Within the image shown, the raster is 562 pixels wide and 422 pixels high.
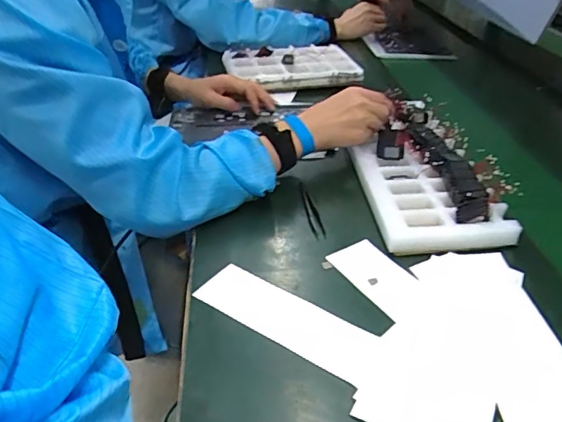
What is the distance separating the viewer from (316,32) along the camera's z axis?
116.7 cm

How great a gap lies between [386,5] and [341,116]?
2.701 ft

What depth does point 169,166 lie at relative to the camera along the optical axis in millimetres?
533

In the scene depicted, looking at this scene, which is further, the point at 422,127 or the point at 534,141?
the point at 534,141

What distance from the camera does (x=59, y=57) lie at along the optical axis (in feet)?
1.617

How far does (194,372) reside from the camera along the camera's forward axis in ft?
1.318

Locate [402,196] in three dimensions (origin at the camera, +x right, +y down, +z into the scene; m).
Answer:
(0.149, -0.018, 0.582)

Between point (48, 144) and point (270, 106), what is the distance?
0.419 meters

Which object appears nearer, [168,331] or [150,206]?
[150,206]

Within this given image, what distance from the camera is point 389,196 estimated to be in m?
0.582

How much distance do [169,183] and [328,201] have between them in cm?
20.1

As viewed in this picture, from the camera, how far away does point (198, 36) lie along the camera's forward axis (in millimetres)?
1119

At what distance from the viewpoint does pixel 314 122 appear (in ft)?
2.134

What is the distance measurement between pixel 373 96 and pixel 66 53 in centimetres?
37.4

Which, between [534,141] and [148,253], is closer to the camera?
[148,253]

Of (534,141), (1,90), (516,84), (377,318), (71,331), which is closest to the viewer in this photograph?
(71,331)

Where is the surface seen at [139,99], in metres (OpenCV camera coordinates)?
(-0.157, -0.124, 0.549)

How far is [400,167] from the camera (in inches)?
25.00

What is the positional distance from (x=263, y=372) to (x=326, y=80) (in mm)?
661

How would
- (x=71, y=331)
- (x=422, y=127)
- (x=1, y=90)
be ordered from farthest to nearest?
(x=422, y=127)
(x=1, y=90)
(x=71, y=331)

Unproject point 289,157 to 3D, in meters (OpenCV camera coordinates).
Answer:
(0.012, -0.071, 0.642)

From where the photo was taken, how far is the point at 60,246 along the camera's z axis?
0.986 ft

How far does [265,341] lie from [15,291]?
9.11 inches
